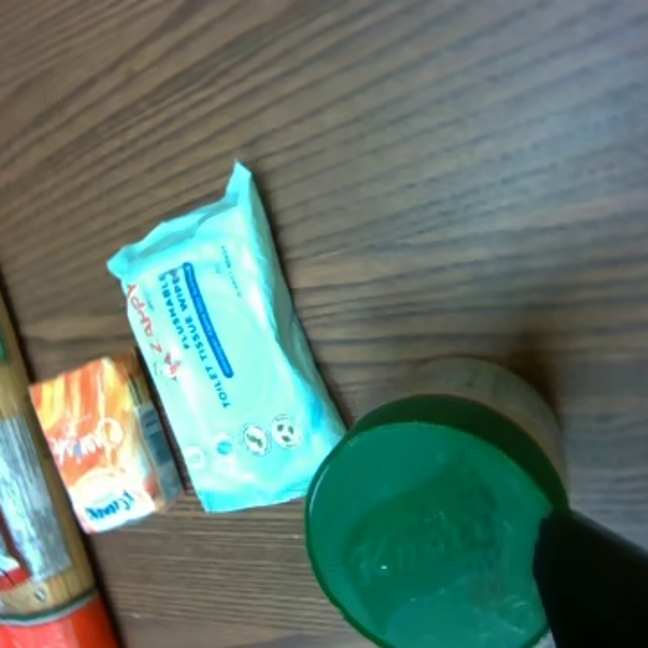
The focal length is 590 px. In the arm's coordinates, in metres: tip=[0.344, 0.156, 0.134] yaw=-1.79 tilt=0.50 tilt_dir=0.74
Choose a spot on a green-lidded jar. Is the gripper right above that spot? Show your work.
Green-lidded jar: at (441, 479)
Where the gripper would land: (362, 428)
Gap right in the picture ≈ 0.020 m
Gap up in the picture ≈ -0.010 m
Picture right, in the arm's axes = (cos(yaw), sin(yaw)) = (cos(-1.79), sin(-1.79)) = (-0.217, -0.976)
Picture up, in the arm's axes = (-sin(yaw), cos(yaw)) = (0.976, -0.217)
Move = gap right × picture right + gap up × picture up = 0.020 × (-0.217, -0.976) + (-0.010) × (0.976, -0.217) = (-0.014, -0.017) m
Goal = tip + move = (0.344, 0.156) + (-0.014, -0.017) = (0.330, 0.139) m
Distance to move = √((-0.014)² + (-0.017)²) = 0.022 m
Lined up (within 0.02 m)? 0.022 ≥ 0.02, so no
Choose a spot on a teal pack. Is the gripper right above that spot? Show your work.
Teal pack: at (258, 425)
Where the gripper would land: (362, 428)
Gap right in the picture ≈ -0.060 m
Gap up in the picture ≈ -0.027 m
Picture right, in the arm's axes = (cos(yaw), sin(yaw)) = (cos(-1.79), sin(-1.79)) = (-0.217, -0.976)
Picture up, in the arm's axes = (-sin(yaw), cos(yaw)) = (0.976, -0.217)
Move = gap right × picture right + gap up × picture up = -0.060 × (-0.217, -0.976) + (-0.027) × (0.976, -0.217) = (-0.013, 0.064) m
Goal = tip + move = (0.344, 0.156) + (-0.013, 0.064) = (0.331, 0.220) m
Distance to move = √((-0.013)² + 0.064²) = 0.065 m
Lined up (within 0.02 m)? 0.065 ≥ 0.02, so no
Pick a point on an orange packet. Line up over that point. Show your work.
Orange packet: at (98, 413)
Where the gripper would land: (362, 428)
Gap right in the picture ≈ -0.136 m
Gap up in the picture ≈ -0.030 m, ignoring height (the point only appears above the landing spot because of the viewpoint)
Picture right, in the arm's axes = (cos(yaw), sin(yaw)) = (cos(-1.79), sin(-1.79)) = (-0.217, -0.976)
Picture up, in the arm's axes = (-sin(yaw), cos(yaw)) = (0.976, -0.217)
Move = gap right × picture right + gap up × picture up = -0.136 × (-0.217, -0.976) + (-0.030) × (0.976, -0.217) = (0.000, 0.139) m
Goal = tip + move = (0.344, 0.156) + (0.000, 0.139) = (0.344, 0.295) m
Distance to move = √(0.000² + 0.139²) = 0.139 m
Lined up already (within 0.02 m)? 0.139 ≥ 0.02, so no
